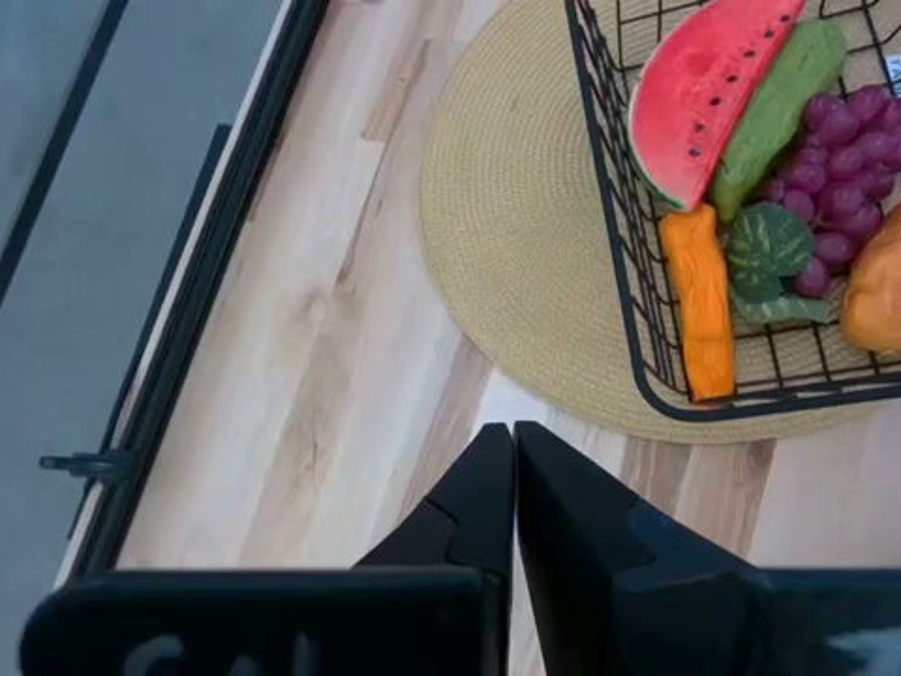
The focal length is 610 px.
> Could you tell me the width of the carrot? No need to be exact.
0.03 m.
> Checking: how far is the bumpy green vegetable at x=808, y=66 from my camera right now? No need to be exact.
0.35 m.
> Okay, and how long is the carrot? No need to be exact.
0.11 m.
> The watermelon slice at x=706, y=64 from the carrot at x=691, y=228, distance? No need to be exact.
0.10 m.
